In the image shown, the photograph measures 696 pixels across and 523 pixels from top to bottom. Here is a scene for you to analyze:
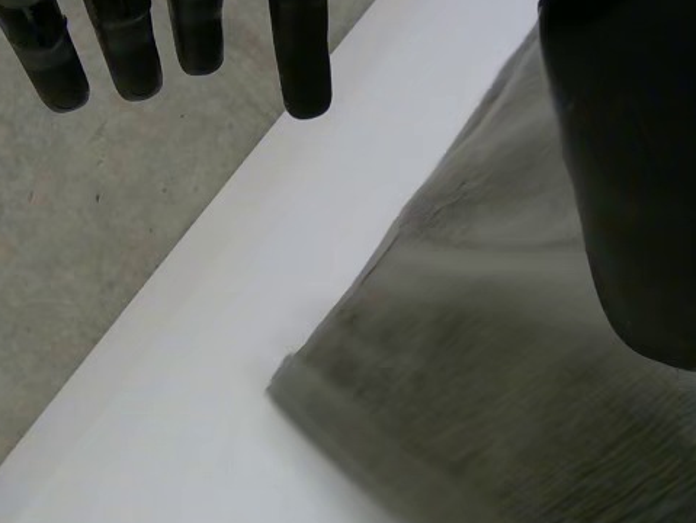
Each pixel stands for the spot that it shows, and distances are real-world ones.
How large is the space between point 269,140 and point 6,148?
0.274 metres

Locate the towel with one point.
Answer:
(525, 440)

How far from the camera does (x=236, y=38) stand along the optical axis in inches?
25.46

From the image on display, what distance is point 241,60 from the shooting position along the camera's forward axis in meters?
0.653

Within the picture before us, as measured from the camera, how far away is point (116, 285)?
620mm

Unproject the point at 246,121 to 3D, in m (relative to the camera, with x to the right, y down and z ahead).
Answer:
(-0.121, -0.166, 0.667)

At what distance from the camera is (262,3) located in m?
0.655

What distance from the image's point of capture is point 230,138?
25.98 inches

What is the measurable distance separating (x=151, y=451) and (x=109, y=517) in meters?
0.047

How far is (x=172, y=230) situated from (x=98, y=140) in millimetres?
126

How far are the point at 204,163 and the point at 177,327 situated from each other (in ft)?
0.795

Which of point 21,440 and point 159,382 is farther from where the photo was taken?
point 21,440

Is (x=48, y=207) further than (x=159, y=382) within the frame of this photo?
Yes

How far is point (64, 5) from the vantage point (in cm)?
55.2

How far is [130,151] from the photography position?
0.605 metres

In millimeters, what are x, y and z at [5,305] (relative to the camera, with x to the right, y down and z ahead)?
(-356, 46, 566)

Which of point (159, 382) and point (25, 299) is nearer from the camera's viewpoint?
point (159, 382)

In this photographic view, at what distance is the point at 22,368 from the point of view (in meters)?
0.584
